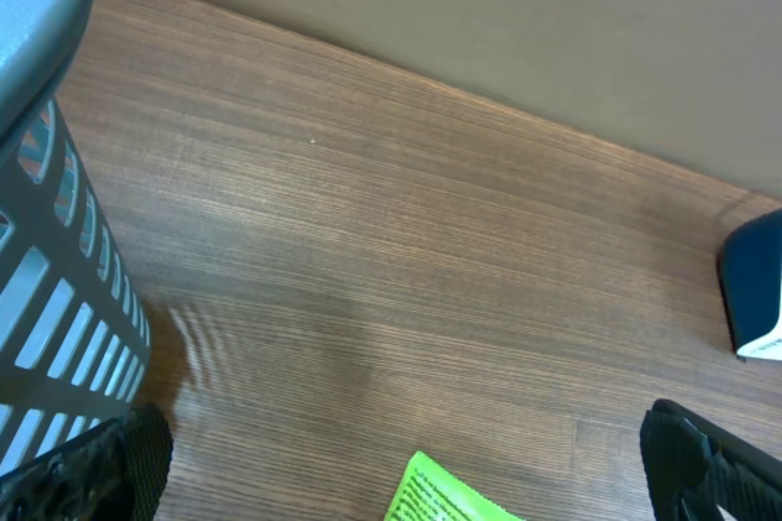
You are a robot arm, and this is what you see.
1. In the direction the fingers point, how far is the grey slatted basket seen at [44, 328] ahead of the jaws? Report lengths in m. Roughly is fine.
0.05 m
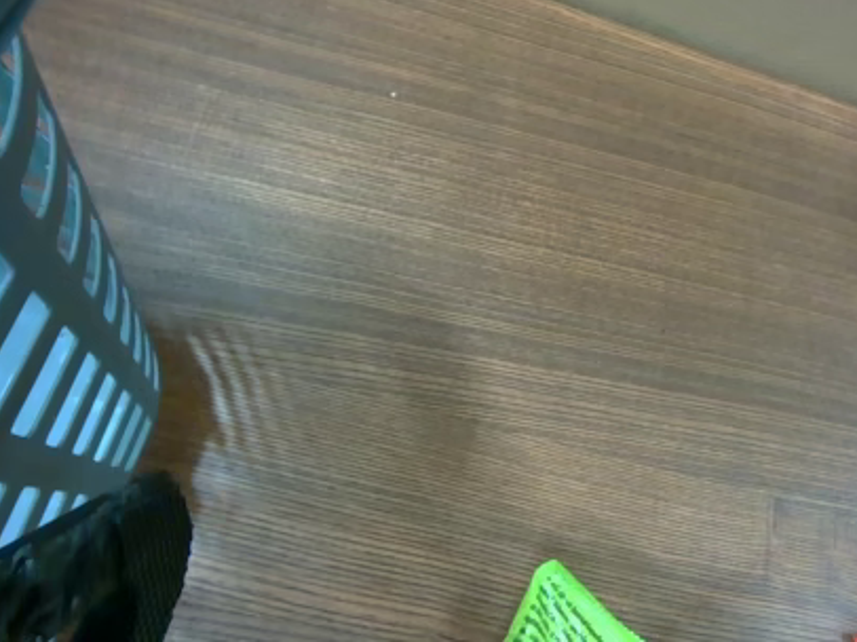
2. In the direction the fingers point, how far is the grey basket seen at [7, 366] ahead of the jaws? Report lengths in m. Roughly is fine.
0.06 m
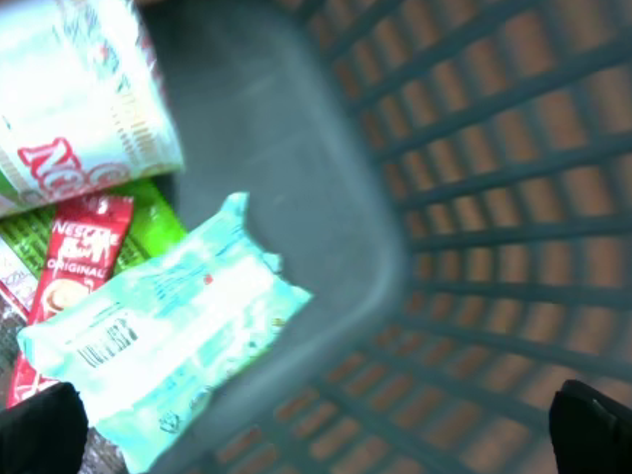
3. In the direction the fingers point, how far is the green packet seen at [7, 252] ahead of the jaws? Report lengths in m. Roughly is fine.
0.12 m
